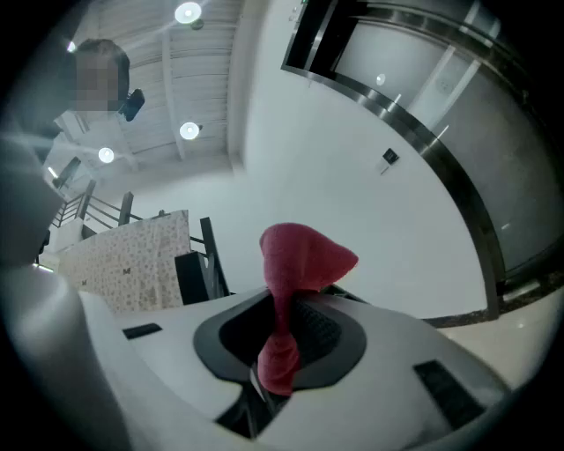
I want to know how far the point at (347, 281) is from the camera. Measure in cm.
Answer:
126.9 cm
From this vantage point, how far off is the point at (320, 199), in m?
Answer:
1.387 m
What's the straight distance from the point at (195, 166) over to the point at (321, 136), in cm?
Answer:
384.9 cm
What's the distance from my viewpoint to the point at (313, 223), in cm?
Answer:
157.3 cm
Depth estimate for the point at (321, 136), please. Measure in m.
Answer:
1.164 m
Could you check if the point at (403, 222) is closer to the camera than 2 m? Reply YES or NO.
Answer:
YES
